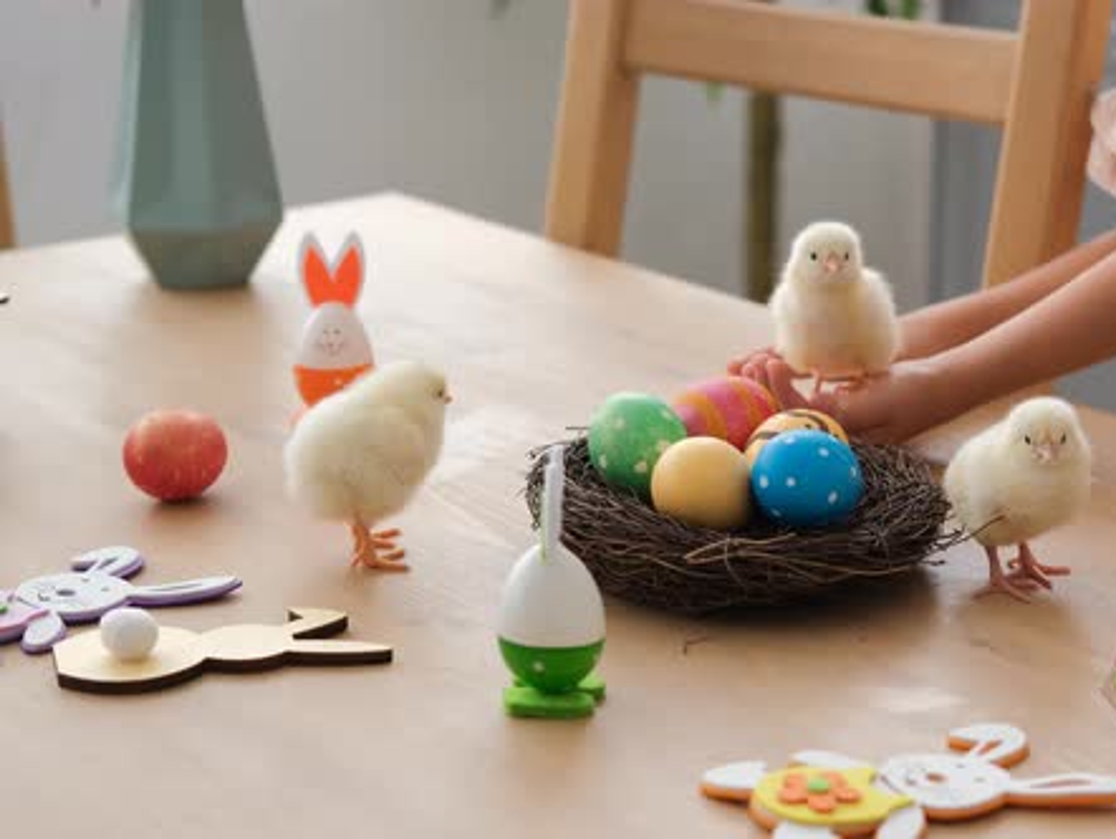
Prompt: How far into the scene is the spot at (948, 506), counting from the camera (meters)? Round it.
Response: 1.4 metres, roughly.

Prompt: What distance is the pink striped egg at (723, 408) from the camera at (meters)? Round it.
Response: About 1.5 metres.

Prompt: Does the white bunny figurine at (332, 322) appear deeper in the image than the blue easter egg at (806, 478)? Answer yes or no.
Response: Yes

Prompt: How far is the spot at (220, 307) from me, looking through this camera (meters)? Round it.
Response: 1.9 metres or so.

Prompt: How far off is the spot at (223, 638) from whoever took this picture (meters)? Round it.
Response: Somewhere near 1.3 metres.

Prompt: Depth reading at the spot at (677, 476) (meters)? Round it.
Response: Approximately 1.4 metres.

